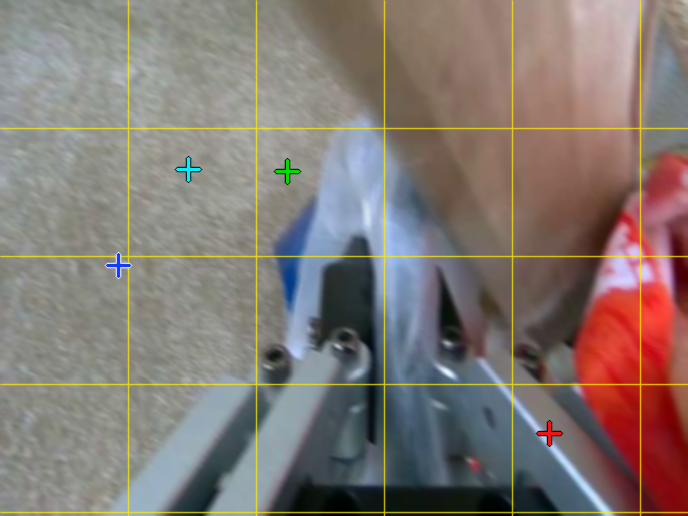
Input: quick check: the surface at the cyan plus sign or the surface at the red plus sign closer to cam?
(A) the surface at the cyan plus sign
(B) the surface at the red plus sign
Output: (B) the surface at the red plus sign
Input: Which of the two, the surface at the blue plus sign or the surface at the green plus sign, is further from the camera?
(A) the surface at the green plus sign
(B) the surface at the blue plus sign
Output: (A) the surface at the green plus sign
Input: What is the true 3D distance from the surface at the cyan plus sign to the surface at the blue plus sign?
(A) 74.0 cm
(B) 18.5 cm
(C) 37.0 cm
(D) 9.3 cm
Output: (D) 9.3 cm
